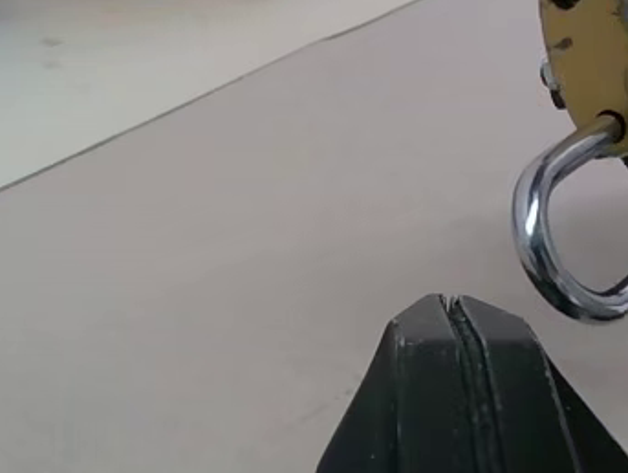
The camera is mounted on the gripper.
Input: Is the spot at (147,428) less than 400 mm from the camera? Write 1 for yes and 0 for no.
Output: 1
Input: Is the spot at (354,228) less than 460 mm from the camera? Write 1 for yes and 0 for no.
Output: 1
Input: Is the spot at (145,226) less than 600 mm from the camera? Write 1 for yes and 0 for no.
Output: 1
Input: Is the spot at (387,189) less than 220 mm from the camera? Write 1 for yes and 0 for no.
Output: 0
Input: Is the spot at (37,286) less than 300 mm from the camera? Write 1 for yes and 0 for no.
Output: 1
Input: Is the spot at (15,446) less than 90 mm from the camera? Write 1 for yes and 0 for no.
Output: 0
